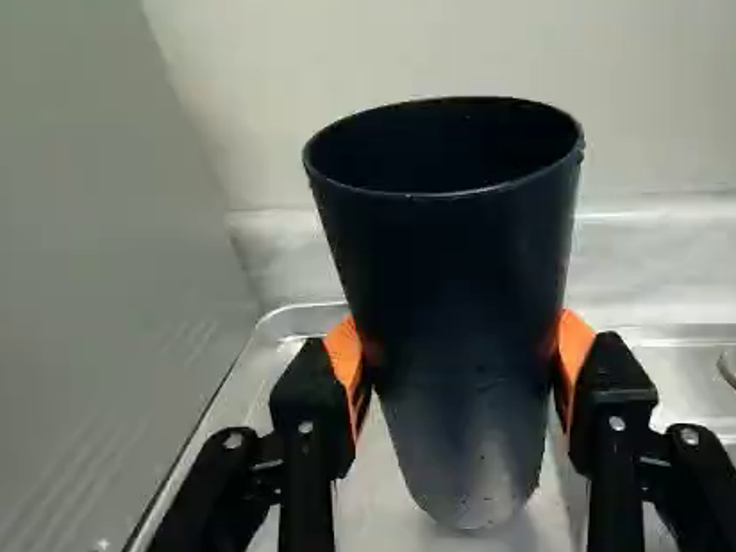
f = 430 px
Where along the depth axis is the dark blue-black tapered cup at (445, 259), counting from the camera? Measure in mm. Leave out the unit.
96
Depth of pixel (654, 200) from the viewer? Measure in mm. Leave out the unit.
304
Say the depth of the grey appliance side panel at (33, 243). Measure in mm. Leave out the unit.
199
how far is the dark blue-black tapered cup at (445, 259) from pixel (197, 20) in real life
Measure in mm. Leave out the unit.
311
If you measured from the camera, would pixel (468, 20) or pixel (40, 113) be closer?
pixel (40, 113)
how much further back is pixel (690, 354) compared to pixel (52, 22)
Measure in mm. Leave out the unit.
89
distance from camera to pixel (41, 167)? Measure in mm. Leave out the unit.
201
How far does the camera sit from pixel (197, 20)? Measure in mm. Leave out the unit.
314
